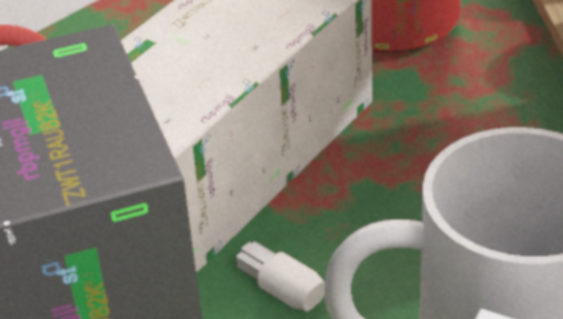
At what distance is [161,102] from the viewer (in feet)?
1.82

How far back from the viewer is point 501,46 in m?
0.70

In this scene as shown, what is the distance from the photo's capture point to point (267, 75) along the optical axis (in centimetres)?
56.8

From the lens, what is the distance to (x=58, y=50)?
1.243ft

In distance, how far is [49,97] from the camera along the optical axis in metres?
0.36
